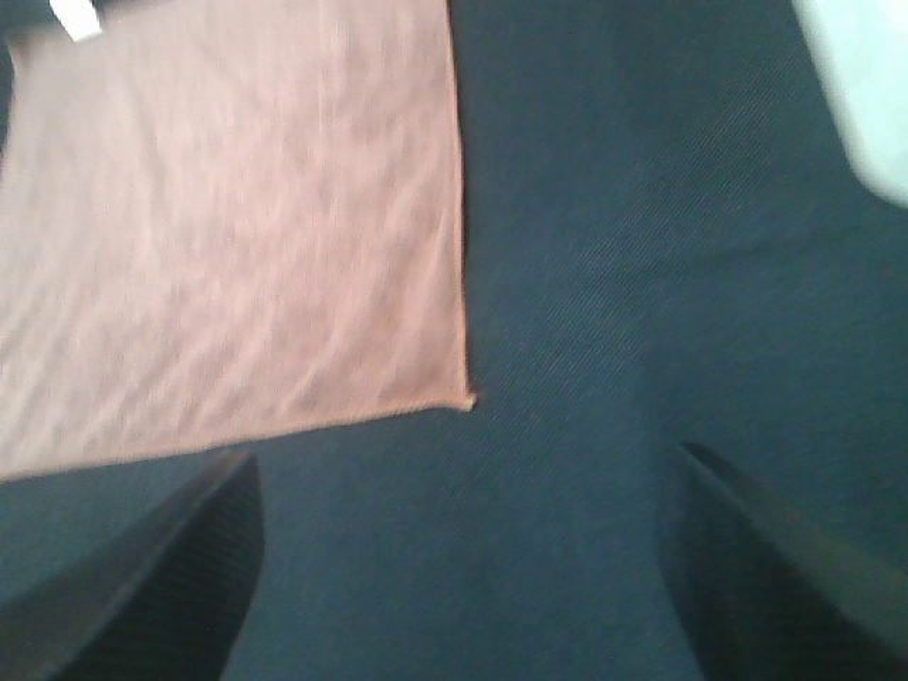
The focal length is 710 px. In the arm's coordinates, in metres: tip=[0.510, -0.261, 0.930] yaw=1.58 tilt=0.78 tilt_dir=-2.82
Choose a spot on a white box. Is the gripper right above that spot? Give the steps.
White box: pixel (866, 73)
Going straight down, the gripper lands at: (579, 553)
Gap right in the image ≈ 0.137 m
Gap up in the image ≈ 0.193 m
Image right, in the arm's axes = (cos(yaw), sin(yaw)) = (cos(1.58), sin(1.58)) = (-0.009, 1.000)
Image up, in the arm's axes = (-sin(yaw), cos(yaw)) = (-1.000, -0.009)
Move = gap right × image right + gap up × image up = 0.137 × (-0.009, 1.000) + 0.193 × (-1.000, -0.009) = (-0.194, 0.135) m
Target = tip + move = (0.510, -0.261) + (-0.194, 0.135) = (0.316, -0.126) m
Length of the move = √((-0.194)² + 0.135²) = 0.236 m
Lined up (within 0.02 m)? 0.236 ≥ 0.02, so no
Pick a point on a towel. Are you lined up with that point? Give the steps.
Towel: pixel (229, 229)
Going straight down, the gripper lands at: (579, 553)
Gap right in the image ≈ -0.184 m
Gap up in the image ≈ 0.178 m
Image right, in the arm's axes = (cos(yaw), sin(yaw)) = (cos(1.58), sin(1.58)) = (-0.009, 1.000)
Image up, in the arm's axes = (-sin(yaw), cos(yaw)) = (-1.000, -0.009)
Move = gap right × image right + gap up × image up = -0.184 × (-0.009, 1.000) + 0.178 × (-1.000, -0.009) = (-0.176, -0.186) m
Target = tip + move = (0.510, -0.261) + (-0.176, -0.186) = (0.334, -0.447) m
Length of the move = √((-0.176)² + (-0.186)²) = 0.256 m
Lined up (within 0.02 m)? 0.256 ≥ 0.02, so no
